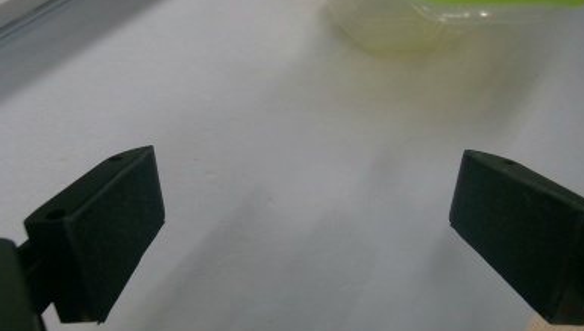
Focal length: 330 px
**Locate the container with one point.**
418,18

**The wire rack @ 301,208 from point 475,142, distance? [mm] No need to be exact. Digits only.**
No wire rack in this image.

